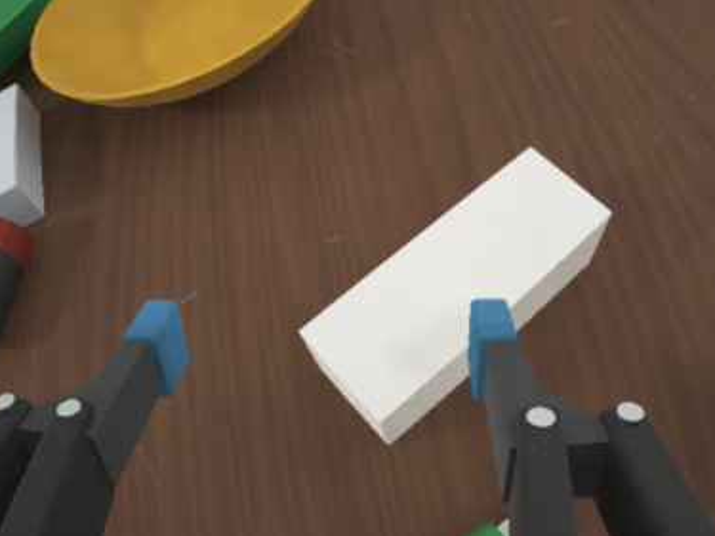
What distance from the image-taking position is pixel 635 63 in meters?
0.251

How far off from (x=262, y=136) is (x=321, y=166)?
0.109 ft

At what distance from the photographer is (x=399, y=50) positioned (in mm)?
269

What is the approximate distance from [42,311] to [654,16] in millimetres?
326

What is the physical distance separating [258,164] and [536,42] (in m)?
0.143

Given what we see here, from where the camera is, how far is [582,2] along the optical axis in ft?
0.902

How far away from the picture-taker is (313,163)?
242 mm

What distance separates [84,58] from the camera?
0.277m

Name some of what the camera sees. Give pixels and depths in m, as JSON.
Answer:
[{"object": "bowl", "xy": [180, 6], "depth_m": 0.303}, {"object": "block", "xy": [435, 283], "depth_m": 0.173}]

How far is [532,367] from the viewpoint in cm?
19.1

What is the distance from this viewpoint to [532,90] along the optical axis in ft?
0.814

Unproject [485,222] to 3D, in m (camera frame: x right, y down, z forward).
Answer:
(0.039, -0.014, 0.181)

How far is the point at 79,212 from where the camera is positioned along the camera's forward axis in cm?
24.7

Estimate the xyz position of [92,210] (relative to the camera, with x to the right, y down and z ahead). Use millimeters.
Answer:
(-118, -25, 247)

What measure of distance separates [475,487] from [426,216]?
0.101 meters
